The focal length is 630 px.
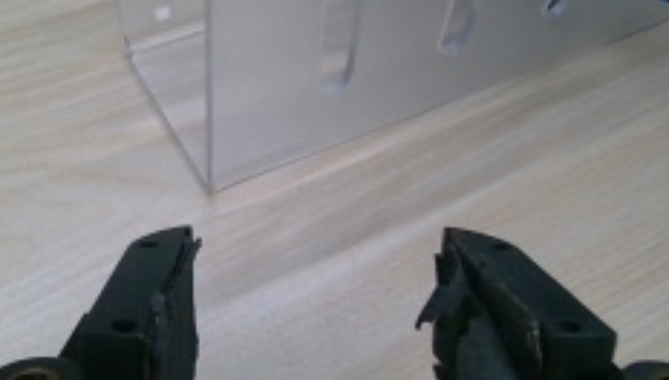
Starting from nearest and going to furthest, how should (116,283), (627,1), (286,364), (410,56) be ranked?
1. (116,283)
2. (286,364)
3. (410,56)
4. (627,1)

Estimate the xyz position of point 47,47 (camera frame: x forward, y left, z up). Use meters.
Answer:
(0.201, 0.094, 0.047)

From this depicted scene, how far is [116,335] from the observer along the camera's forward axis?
72mm

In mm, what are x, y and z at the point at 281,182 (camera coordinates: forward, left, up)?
(182, 16, 2)

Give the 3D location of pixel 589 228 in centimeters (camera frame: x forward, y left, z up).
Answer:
(19.0, -7.3, -1.2)

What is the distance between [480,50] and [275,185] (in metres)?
0.073

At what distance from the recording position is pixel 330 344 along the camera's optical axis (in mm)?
154

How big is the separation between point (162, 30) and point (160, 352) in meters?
0.153

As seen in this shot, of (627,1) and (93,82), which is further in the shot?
(627,1)

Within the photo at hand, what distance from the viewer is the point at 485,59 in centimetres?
20.2

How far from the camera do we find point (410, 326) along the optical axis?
161 mm

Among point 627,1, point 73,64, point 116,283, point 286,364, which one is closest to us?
point 116,283

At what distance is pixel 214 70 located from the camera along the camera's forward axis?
0.139 meters

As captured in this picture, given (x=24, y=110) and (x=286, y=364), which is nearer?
(x=286, y=364)

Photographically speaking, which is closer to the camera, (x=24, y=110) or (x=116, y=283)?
(x=116, y=283)

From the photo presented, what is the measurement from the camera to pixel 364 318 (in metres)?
0.160

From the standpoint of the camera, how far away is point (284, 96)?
15.9 centimetres

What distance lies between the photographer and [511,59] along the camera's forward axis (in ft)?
0.695

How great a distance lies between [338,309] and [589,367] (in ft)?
0.294

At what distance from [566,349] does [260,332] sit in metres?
0.091

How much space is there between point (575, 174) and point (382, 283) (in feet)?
0.249

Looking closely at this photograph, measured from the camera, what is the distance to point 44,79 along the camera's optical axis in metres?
0.193

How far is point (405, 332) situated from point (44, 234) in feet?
0.322
